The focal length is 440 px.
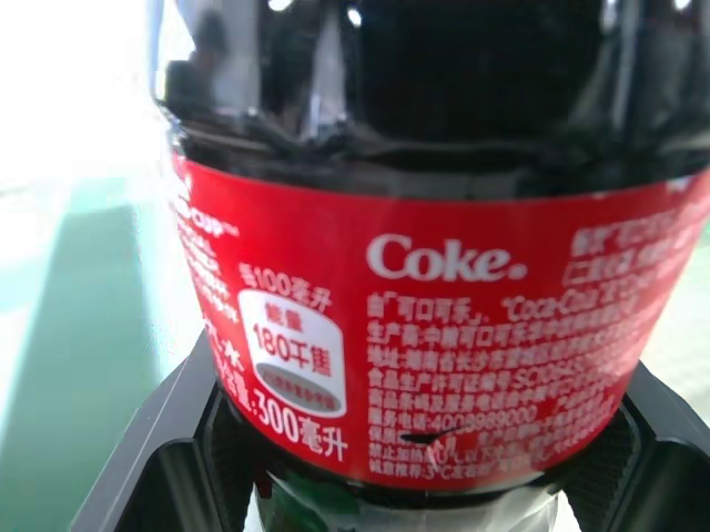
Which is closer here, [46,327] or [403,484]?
[403,484]

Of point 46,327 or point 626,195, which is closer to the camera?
point 626,195

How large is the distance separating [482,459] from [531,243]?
30mm

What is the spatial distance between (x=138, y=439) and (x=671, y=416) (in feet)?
0.238

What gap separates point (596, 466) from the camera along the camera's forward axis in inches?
2.57

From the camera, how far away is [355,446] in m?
0.055

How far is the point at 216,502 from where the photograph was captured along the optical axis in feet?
0.207

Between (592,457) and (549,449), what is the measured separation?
1.4 cm

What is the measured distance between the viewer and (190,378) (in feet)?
0.220

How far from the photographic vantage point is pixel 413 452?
0.054 metres

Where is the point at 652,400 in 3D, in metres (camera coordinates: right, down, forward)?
(0.042, 0.019, 0.061)

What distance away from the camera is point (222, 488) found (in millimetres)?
63

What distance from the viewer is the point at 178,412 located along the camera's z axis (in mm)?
62

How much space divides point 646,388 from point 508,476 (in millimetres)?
25

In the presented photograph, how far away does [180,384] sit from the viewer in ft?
0.217

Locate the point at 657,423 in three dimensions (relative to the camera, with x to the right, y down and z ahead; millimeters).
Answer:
(40, 21, 58)

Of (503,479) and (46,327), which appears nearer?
(503,479)

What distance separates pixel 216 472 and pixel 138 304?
215 mm

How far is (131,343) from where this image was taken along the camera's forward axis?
226 mm

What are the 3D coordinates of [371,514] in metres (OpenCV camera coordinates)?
(0.002, 0.034, 0.060)
